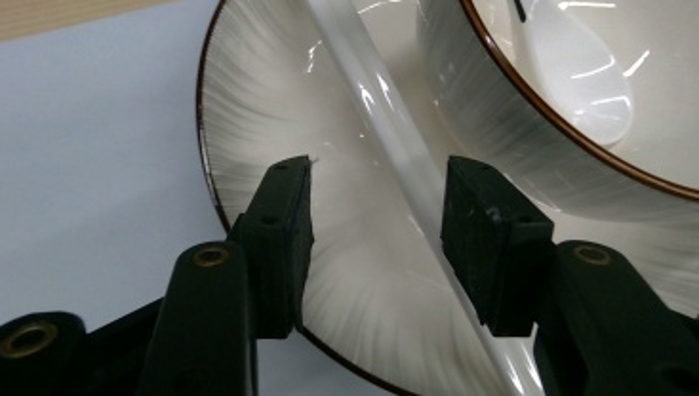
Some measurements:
Need the farther of the point at (223,162) and the point at (646,86) from the camera. Format: JSON
Answer:
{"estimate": "point at (646,86)"}
Is the plate located at (235,84) more in the foreground than the point at (341,358)? Format: JSON
Answer:
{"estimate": false}
Find the distance between the plate located at (235,84) and the point at (621,80). Report lengths in cm. Format: JSON
Answer:
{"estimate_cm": 12.8}
Could you work out the distance between the point at (176,181) and the point at (646,86) in cm? Format: JSON
Answer:
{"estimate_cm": 16.0}
For this image, determine the depth of the point at (621,80). Report lengths in cm. Format: JSON
Answer:
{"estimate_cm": 13.9}
Guess how far the point at (176,181) is from the lens. Report lengths in cm. Format: JSON
Answer:
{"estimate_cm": 13.6}
what is distance of the point at (117,2) to the camera
Report lengths in cm. Format: JSON
Answer:
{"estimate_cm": 16.7}
